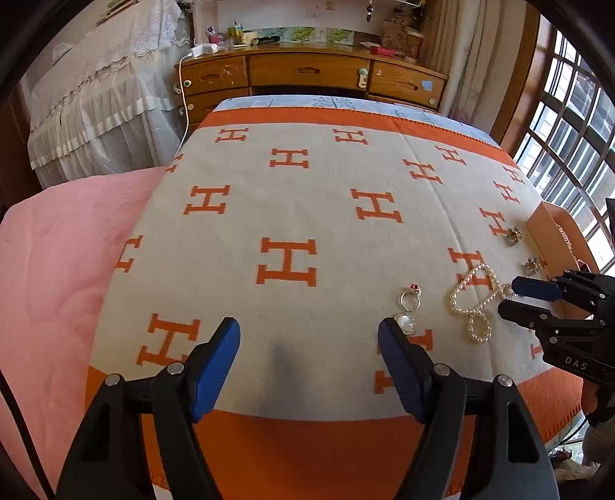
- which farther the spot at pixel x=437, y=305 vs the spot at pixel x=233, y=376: the spot at pixel x=437, y=305
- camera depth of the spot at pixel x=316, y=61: 27 inches
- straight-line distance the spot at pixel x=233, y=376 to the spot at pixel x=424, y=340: 5 inches
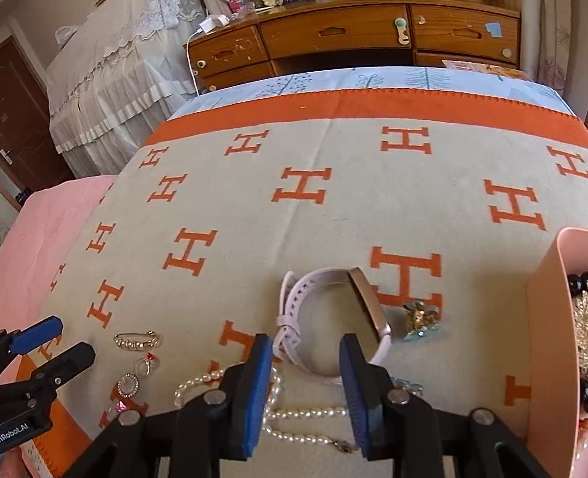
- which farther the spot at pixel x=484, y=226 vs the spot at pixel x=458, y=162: the spot at pixel x=458, y=162
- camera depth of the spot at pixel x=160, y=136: 17 inches
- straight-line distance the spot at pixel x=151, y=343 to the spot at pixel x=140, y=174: 11 inches
